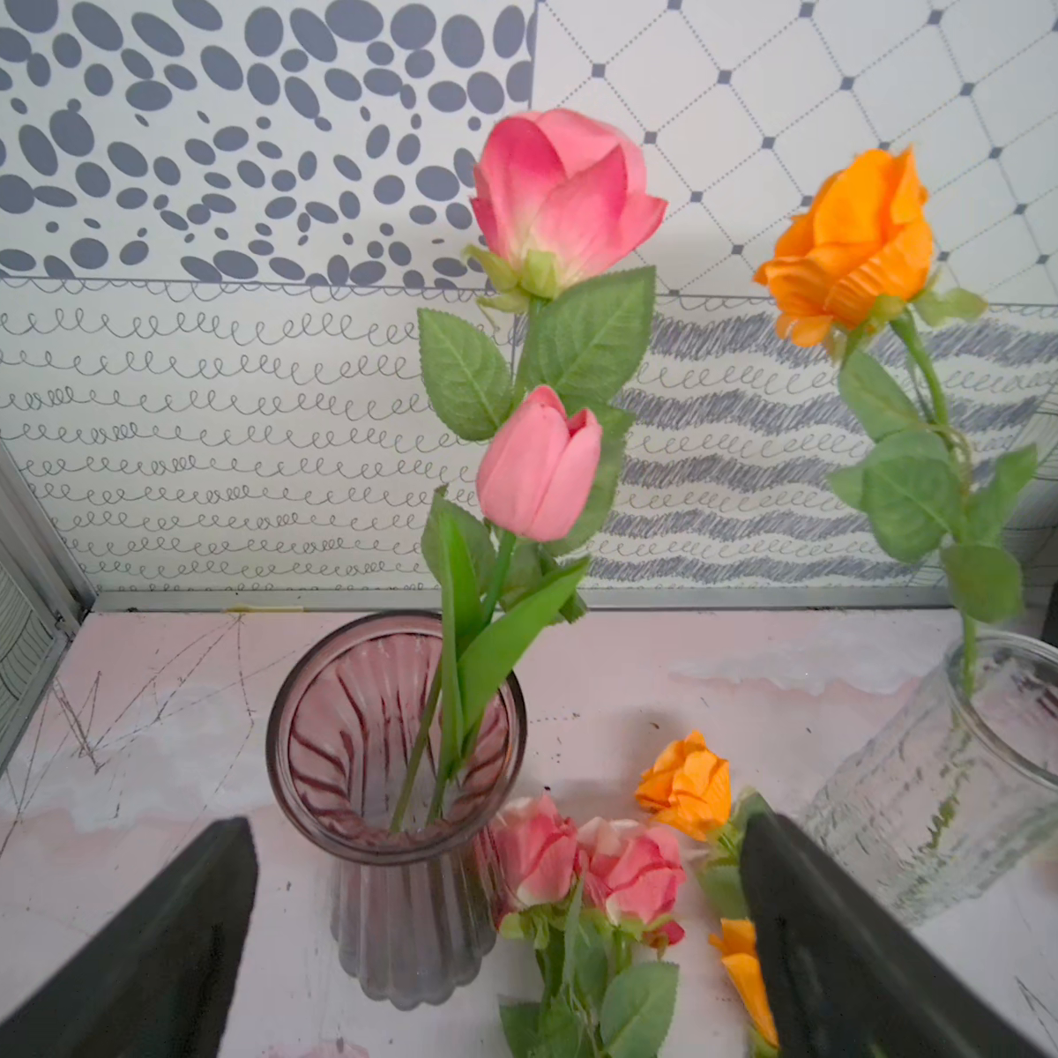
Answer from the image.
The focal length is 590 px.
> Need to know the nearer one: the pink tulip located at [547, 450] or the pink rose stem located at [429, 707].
the pink tulip
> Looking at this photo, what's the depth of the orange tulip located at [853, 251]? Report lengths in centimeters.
22.2 centimeters
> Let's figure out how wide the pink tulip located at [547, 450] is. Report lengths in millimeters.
35 millimeters
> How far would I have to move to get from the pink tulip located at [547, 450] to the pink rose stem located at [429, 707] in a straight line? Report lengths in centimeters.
12.6 centimeters
